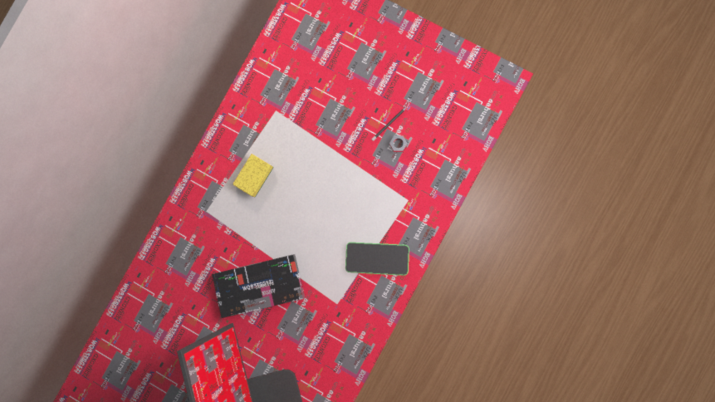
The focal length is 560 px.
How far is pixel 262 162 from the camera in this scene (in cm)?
141.1

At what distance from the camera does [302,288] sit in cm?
141.3

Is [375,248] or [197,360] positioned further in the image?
[375,248]

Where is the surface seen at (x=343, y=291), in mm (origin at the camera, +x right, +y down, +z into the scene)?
(-36, 226, 1412)

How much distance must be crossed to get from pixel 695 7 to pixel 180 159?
2104 mm

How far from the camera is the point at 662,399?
220.3 centimetres

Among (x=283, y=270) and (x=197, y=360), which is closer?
(x=197, y=360)

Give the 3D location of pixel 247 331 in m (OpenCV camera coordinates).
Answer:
(-0.279, 0.330, 1.419)

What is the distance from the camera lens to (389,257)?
4.602 ft

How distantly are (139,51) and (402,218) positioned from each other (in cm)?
74.2

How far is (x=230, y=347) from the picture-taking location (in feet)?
4.03

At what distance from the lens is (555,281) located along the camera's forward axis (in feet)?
7.41

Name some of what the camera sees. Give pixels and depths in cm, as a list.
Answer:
- phone [377, 258]: 140.4 cm
- sponge [252, 175]: 141.0 cm
- box [258, 286]: 139.6 cm

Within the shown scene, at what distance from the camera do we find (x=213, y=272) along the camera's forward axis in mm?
1435

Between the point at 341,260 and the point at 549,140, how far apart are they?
4.150 feet

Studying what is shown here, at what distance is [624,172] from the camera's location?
7.452 feet

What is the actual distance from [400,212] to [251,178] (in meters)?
0.38
